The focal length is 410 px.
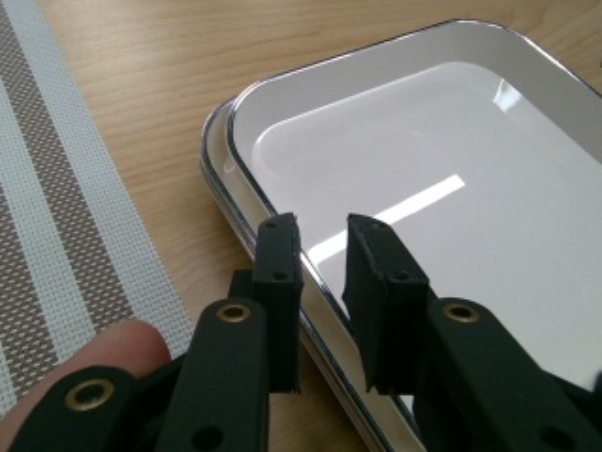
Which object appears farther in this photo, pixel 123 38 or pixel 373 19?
pixel 373 19

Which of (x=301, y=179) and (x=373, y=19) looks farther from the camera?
(x=373, y=19)

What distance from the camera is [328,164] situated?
0.17 meters

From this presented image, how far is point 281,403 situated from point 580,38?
0.37 metres

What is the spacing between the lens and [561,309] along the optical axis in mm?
165

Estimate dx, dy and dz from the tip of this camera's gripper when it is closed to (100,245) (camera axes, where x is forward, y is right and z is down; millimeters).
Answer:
(18, -71, -1)

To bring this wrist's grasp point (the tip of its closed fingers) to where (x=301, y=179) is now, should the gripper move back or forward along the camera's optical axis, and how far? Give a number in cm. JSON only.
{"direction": "forward", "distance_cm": 5.2}

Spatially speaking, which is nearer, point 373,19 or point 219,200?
point 219,200

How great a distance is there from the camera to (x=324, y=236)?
0.498 ft

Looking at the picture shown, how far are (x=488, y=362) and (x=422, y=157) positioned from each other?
144 millimetres

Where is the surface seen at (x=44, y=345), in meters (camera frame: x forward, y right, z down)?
(0.111, -0.072, 0.034)

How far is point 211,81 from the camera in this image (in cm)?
19.2

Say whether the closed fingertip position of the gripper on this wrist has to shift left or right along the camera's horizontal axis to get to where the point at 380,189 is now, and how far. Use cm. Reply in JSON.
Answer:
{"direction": "right", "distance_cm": 2.8}

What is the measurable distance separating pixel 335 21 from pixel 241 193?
0.18 meters

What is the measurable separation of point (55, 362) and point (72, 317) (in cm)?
1.3

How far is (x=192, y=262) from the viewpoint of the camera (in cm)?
13.8

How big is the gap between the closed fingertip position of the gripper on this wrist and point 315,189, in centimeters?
5.6

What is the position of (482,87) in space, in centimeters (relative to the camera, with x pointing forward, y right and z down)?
(23.2, 10.2, -7.8)

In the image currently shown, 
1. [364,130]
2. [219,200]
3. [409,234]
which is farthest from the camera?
[364,130]

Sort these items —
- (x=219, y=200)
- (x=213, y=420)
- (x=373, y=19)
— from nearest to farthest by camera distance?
1. (x=213, y=420)
2. (x=219, y=200)
3. (x=373, y=19)

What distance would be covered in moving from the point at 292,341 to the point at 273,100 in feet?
0.39

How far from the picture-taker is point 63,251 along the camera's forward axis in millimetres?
128

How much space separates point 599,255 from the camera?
0.606ft

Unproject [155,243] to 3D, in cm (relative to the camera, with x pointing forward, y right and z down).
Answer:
(13.8, -5.0, 0.6)

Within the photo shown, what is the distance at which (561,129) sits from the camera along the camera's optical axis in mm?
222

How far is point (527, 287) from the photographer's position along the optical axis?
167 mm

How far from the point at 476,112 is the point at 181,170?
0.520ft
